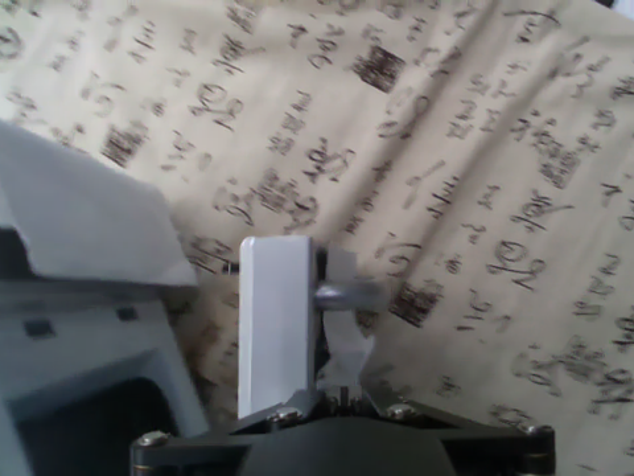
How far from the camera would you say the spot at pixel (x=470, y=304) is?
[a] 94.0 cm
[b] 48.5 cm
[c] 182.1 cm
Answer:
b
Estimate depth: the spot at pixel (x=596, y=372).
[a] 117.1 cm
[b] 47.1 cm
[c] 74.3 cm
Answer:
b
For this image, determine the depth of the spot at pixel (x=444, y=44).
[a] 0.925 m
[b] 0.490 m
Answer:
b
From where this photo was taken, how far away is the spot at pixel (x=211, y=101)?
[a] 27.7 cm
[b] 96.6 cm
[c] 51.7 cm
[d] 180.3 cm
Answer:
c
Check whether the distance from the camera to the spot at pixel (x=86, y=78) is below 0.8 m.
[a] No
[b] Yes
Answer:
b
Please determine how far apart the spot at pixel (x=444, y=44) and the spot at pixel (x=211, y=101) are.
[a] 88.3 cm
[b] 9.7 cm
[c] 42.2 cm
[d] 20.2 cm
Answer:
d
